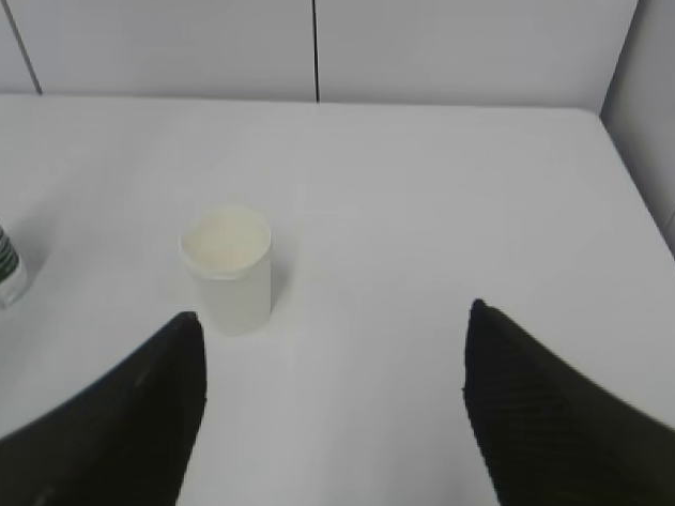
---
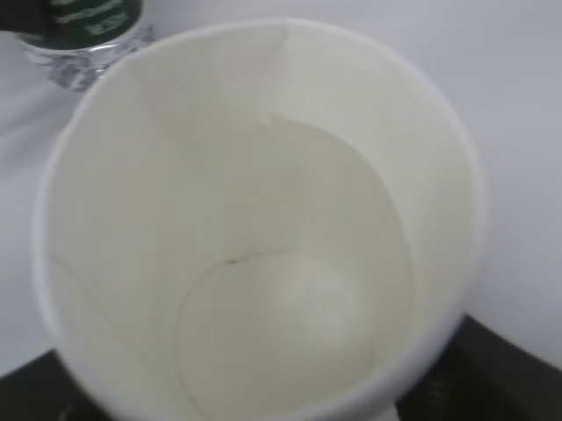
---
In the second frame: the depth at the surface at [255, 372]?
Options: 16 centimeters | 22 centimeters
16 centimeters
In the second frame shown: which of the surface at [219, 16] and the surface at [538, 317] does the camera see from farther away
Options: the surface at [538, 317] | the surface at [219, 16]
the surface at [219, 16]
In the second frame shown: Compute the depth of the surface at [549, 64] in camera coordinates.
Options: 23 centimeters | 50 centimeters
23 centimeters
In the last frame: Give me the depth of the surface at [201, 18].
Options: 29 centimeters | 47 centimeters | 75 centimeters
29 centimeters
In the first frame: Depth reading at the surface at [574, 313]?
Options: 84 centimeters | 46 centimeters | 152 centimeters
46 centimeters
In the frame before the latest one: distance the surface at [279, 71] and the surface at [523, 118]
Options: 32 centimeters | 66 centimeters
32 centimeters
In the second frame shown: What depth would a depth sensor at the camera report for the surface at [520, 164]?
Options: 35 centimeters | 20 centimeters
20 centimeters
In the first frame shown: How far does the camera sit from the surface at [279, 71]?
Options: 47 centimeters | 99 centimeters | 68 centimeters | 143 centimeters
68 centimeters
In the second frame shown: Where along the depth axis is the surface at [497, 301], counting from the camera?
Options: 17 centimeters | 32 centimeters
17 centimeters
